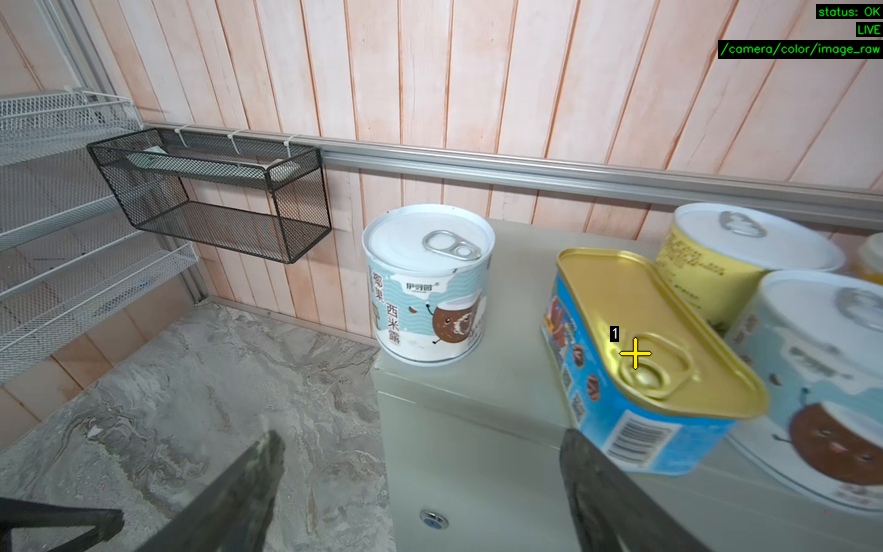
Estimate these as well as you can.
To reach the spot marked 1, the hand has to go right.
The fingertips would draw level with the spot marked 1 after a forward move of 3.7 centimeters.
